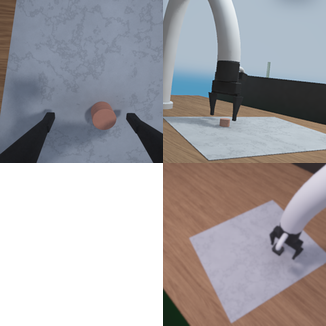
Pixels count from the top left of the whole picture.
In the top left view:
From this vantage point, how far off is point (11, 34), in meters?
Roughly 0.119 meters from the viewpoint.
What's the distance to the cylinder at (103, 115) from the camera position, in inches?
It's 4.9 inches away.
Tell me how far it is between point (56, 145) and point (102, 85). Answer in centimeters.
My estimate is 11.6 centimeters.
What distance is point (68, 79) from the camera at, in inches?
Somewhere near 5.3 inches.
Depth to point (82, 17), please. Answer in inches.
Roughly 4.5 inches.
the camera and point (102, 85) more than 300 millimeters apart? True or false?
false
